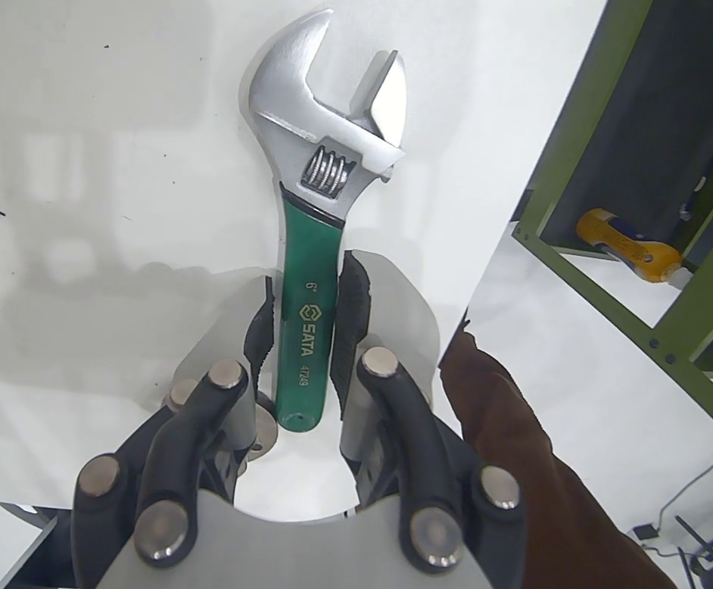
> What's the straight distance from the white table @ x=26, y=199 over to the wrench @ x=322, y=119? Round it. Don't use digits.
Four inches
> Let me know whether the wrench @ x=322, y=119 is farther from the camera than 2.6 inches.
Yep
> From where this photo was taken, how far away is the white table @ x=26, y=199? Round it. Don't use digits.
Four inches
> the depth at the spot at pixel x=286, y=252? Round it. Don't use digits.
Four inches
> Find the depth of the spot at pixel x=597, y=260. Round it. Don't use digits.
Thirty-eight inches
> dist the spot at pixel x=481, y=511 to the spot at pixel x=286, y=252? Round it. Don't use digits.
Three inches
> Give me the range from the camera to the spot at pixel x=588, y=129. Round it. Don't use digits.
Twenty-three inches
